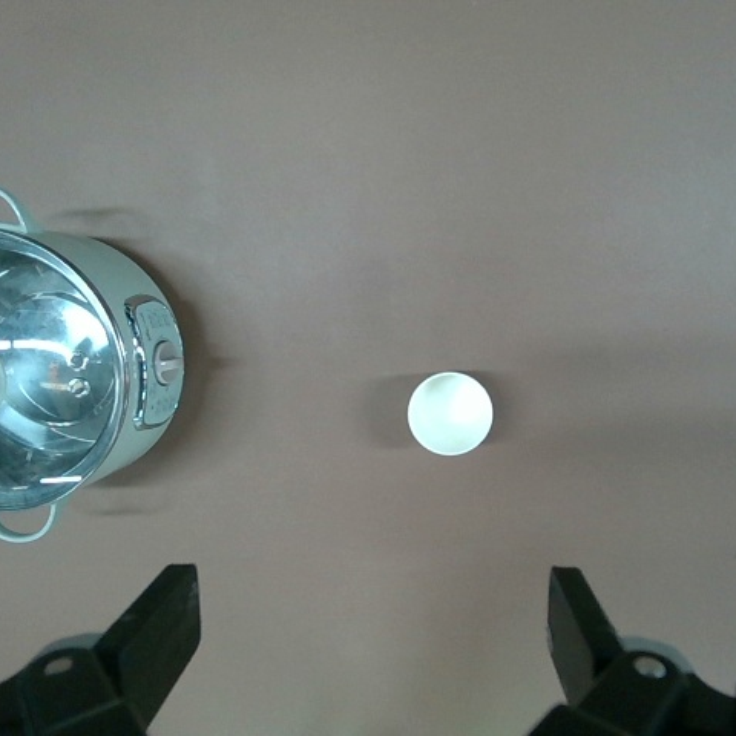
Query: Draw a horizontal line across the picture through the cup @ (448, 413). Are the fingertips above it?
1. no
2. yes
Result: 1
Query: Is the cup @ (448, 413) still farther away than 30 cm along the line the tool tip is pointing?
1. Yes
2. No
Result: 1
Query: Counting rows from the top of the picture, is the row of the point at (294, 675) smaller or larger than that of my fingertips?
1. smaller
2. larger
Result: 2
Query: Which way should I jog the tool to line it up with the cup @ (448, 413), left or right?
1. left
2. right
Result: 2
